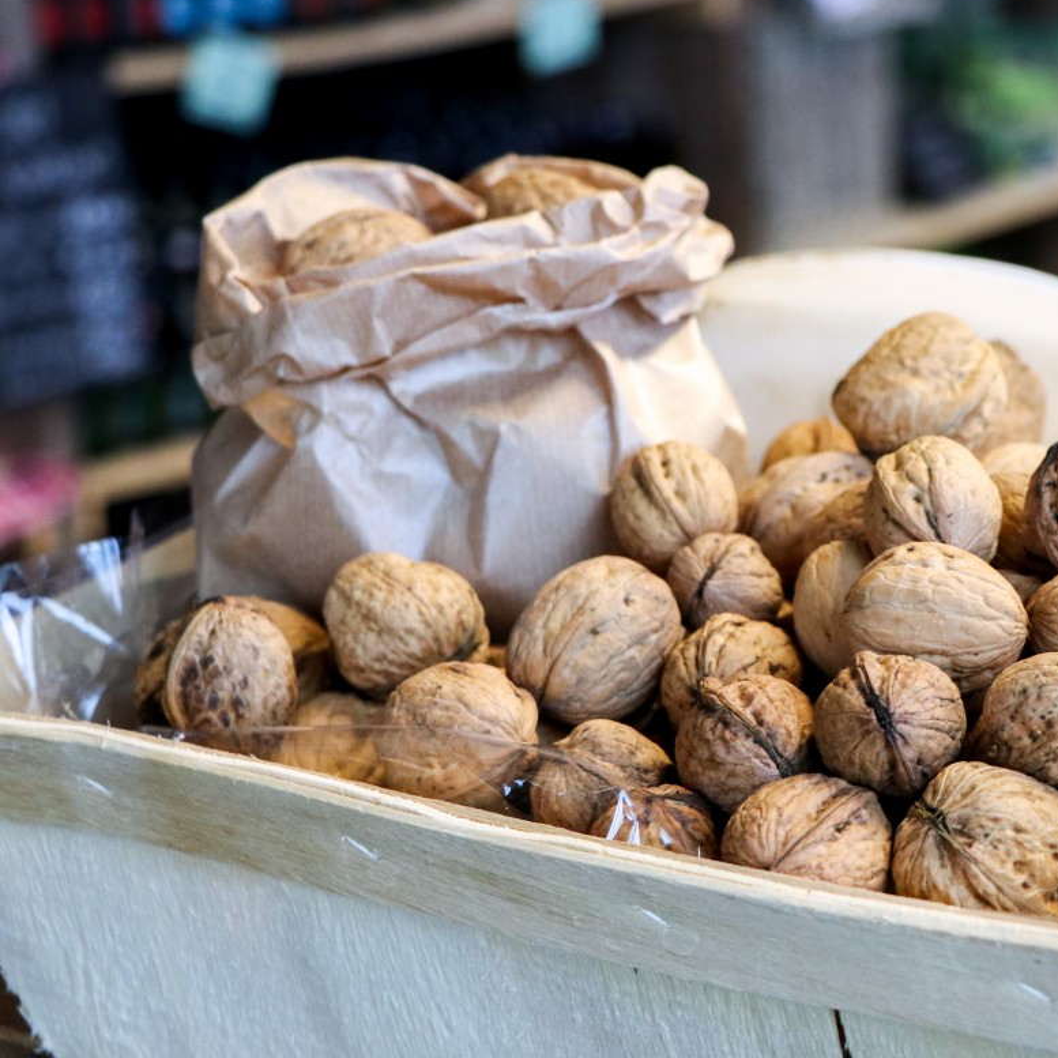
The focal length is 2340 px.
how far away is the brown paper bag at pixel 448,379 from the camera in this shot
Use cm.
approximately 51.8 cm

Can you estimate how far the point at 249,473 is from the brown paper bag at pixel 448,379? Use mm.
approximately 50 mm

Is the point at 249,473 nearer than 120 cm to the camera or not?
yes

